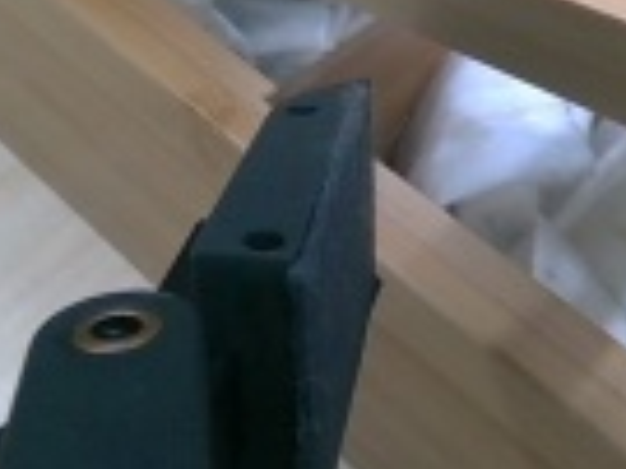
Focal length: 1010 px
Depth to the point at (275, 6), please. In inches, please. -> 7.1
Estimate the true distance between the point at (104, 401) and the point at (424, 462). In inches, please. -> 4.2
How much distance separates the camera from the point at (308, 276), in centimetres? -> 7.6
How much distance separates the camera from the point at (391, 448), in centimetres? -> 17.3
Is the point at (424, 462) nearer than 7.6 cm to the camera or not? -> no
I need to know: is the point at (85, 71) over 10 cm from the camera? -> yes
